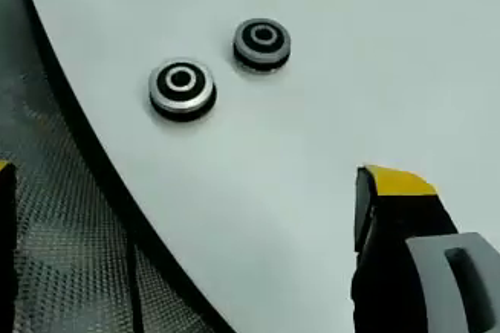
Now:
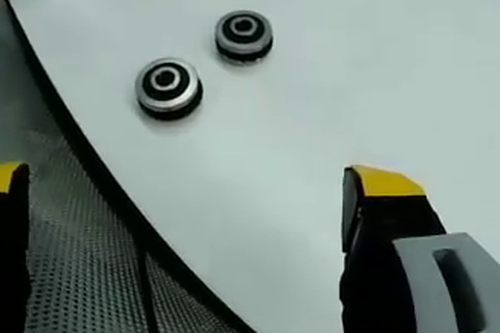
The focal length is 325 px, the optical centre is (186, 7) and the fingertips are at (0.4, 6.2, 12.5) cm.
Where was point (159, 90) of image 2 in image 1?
[174, 90]
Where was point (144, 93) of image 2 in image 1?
[157, 92]
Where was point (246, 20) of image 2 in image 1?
[267, 29]
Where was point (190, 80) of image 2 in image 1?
[205, 83]
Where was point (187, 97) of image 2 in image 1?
[201, 100]
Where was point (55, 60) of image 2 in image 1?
[67, 45]
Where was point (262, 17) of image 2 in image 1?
[282, 28]
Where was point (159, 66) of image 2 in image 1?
[175, 65]
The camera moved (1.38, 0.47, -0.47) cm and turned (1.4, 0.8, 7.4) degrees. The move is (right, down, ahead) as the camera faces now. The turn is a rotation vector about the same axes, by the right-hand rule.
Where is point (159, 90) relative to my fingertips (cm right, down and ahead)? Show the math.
Match in image 1: (174, 90)
Lens distortion: small
Corrected for the turn = (174, 90) rotated by (-1.4, -0.8, -7.4) degrees = (181, 100)
Disparity in x = 181 - 159 = 22 px
Pixels from centre = 181 - 186 = -5 px
Depth = (focal length * move right - pixels from centre * move ahead) / disparity = (325 * 1.38 - (-5) * (-0.47)) / 22 = (448.5 - 2.35) / 22 = 446.15 / 22 = 20.3 cm
Right of the camera = (x - centre x) * depth / focal length = (159 - 186) * 20.3 / 325 = -1.7 cm
Down from the camera = (y - centre y) * depth / focal length = (90 - 7) * 20.3 / 325 = 5.2 cm
Offset = (right, down, depth) - fingertips = (-1.7, 5.2, 20.3) - (0.4, 6.2, 12.5) = (-2.1, -1.0, 7.8) cm
Is that point where the fingertips would close? no
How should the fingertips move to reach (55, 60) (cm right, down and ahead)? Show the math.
Match in image 1: (67, 45)
Lens distortion: too large to triangulate
Depth ≈ 25.3 cm
Right of the camera ≈ -10.9 cm
Down from the camera ≈ 4.4 cm
Offset = (right, down, depth) - fingertips = (-10.9, 4.4, 25.3) - (0.4, 6.2, 12.5) = (-11.3, -1.8, 12.8) cm
Is that point where the fingertips would close? no
